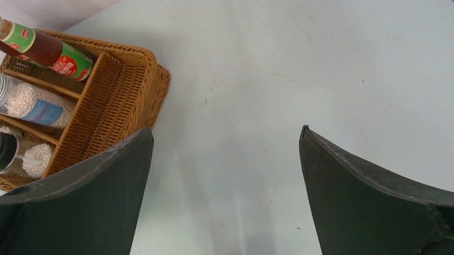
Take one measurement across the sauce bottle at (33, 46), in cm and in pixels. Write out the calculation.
Actual size ≈ 4.4 cm
Opposite edges: (28, 57), (40, 33)
Size in pixels = sqrt((40 - 28)^2 + (57 - 33)^2) = 27 px
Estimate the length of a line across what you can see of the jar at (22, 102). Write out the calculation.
Actual size ≈ 5.8 cm
Opposite edges: (17, 118), (29, 83)
Size in pixels = sqrt((29 - 17)^2 + (118 - 83)^2) = 37 px
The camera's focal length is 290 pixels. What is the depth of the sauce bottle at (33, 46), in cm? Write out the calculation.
Distance from the camera = focal length * actual size / size in pixels = 290 * 4.4 / 27 = 47.3 cm
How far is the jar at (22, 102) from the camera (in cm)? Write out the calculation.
Distance from the camera = focal length * actual size / size in pixels = 290 * 5.8 / 37 = 45.5 cm
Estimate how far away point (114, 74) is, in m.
0.528
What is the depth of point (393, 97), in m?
0.361
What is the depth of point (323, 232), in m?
0.114
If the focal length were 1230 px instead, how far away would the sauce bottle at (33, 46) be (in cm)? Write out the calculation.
Distance from the camera = focal length * actual size / size in pixels = 1230 * 4.4 / 27 = 200.4 cm
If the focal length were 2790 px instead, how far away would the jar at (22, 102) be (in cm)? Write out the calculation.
Distance from the camera = focal length * actual size / size in pixels = 2790 * 5.8 / 37 = 437.4 cm
